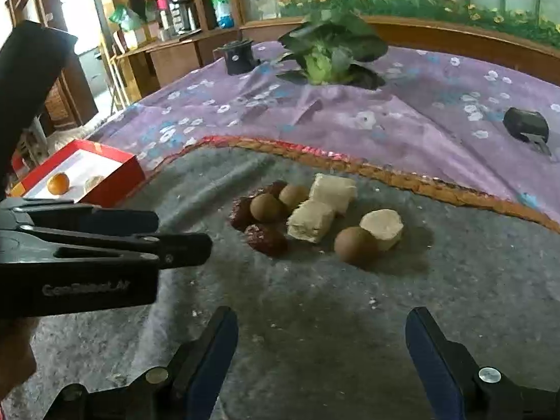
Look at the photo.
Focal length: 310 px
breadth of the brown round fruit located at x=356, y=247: 0.02 m
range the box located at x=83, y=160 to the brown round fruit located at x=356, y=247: 0.44 m
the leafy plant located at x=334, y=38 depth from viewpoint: 0.37 m
